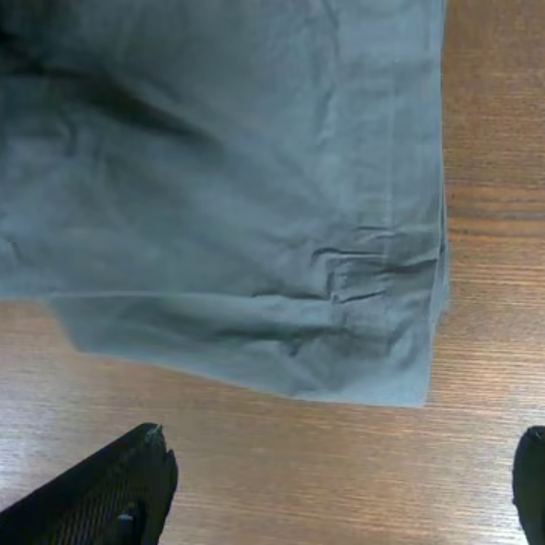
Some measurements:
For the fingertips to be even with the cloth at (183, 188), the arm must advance 20.4 centimetres.
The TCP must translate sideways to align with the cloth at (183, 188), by 9.3 centimetres to the left.
